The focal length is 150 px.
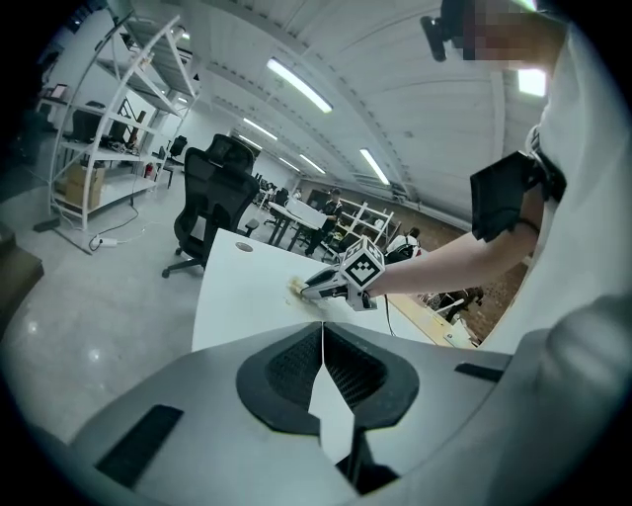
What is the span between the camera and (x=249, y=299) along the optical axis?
0.266 metres

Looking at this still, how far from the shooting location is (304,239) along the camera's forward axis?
418.7cm

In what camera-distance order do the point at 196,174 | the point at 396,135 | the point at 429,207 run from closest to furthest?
the point at 196,174
the point at 396,135
the point at 429,207

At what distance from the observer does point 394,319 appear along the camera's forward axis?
1.809 ft

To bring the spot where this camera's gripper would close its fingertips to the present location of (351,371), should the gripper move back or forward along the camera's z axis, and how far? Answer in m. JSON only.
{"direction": "back", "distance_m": 0.036}

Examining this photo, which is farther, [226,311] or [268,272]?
[268,272]

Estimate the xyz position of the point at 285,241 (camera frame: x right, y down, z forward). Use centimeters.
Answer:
(-79.9, -22.8, 352.1)

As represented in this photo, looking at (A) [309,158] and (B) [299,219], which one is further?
(A) [309,158]

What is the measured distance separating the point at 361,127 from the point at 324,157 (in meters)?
2.479

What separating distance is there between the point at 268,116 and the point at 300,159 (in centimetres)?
203.2

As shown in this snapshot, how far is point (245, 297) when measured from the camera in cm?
26.4

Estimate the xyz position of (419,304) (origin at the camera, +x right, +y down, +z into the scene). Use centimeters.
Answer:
(87.5, 47.2, 112.8)

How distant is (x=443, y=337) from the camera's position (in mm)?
646

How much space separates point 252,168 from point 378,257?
88.0cm

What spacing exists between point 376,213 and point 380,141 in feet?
6.603

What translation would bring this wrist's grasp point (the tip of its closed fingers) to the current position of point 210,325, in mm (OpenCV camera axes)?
(-162, 52, 62)

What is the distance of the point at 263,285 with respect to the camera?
1.093 ft

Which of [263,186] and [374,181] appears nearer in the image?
[374,181]

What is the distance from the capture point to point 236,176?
0.712 m

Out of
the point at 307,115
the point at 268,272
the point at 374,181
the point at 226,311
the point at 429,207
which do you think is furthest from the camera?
the point at 374,181

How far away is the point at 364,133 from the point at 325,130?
3.850 ft

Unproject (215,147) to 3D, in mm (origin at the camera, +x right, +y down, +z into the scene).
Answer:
(-577, -577, 636)

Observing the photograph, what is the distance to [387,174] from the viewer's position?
3.520 m

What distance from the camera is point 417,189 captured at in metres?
3.318

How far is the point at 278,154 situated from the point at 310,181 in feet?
5.349

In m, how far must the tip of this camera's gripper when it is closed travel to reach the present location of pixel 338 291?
0.222

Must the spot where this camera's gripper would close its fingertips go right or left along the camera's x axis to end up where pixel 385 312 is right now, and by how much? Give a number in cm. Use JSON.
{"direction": "right", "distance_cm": 27.3}
